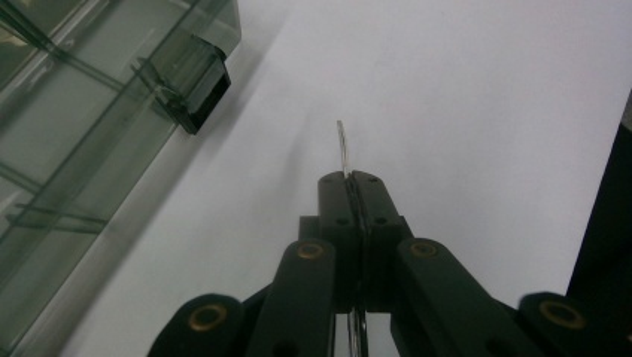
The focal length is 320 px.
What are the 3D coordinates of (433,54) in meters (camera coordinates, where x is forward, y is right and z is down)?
(0.157, 0.057, -0.061)

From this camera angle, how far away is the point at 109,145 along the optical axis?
0.093 m

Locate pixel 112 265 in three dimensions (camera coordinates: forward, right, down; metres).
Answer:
(0.120, -0.076, 0.033)

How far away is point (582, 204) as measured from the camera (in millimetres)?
152

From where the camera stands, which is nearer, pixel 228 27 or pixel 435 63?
pixel 228 27

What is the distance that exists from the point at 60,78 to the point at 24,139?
0.028 metres

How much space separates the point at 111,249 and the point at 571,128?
0.214 m

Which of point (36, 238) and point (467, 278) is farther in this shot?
point (36, 238)

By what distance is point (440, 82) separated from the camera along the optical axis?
15.5cm

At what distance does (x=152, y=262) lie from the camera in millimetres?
122

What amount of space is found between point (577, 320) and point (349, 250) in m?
0.045

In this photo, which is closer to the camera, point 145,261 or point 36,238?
point 36,238

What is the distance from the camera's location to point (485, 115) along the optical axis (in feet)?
0.507

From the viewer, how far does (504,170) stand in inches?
5.91

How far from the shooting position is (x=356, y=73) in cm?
15.0

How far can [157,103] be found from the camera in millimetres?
102

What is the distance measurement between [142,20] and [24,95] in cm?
5.5
